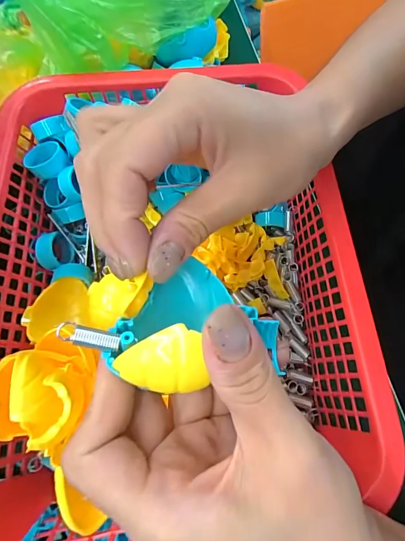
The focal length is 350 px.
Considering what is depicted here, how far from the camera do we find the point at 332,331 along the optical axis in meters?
0.215

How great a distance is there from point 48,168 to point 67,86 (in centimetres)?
6.4

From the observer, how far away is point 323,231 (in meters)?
0.217

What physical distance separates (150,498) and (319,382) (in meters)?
0.138

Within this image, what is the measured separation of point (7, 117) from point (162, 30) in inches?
5.10

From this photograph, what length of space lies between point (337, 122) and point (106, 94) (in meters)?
0.182

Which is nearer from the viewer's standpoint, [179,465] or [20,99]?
[179,465]

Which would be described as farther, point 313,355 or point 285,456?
point 313,355

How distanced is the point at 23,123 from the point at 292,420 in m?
0.254

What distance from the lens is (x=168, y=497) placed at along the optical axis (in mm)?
126

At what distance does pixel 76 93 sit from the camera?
0.259 meters

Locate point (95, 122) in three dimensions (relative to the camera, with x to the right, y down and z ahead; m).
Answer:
(-0.045, -0.066, 0.157)

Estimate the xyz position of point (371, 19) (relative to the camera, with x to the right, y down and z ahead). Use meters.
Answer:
(0.112, -0.167, 0.198)

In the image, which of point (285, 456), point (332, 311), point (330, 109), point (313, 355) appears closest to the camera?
point (285, 456)

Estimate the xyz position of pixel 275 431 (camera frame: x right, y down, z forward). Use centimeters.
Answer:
(2.5, 5.1, 12.1)

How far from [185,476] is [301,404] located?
12.7 cm

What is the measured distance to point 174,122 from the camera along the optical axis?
129mm

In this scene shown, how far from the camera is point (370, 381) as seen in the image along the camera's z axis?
0.192m

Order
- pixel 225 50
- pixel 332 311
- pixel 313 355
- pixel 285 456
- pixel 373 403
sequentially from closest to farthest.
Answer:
pixel 285 456, pixel 373 403, pixel 332 311, pixel 313 355, pixel 225 50

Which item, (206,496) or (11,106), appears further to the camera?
(11,106)

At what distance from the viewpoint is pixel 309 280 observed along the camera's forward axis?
0.236m

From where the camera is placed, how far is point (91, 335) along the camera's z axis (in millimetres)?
141

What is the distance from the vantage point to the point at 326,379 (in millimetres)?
222
